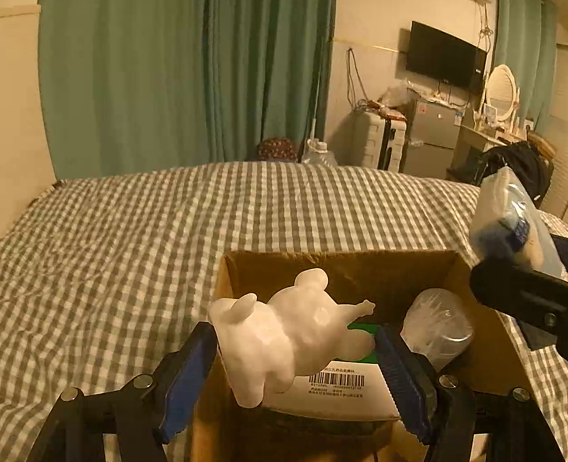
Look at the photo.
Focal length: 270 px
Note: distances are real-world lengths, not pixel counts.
If I drew a straight line from the spot at <415, 344> to the spot at <215, 297>, how long would it be? The distance is about 6.3 inches.
If I drew a straight line from the spot at <494, 144> to the spot at <320, 232>, how long would it be? The distance is about 78.2 inches.
If I drew a straight line from the spot at <486, 75> to the spot at <507, 358>, how long would it be? The distance is about 98.7 inches.
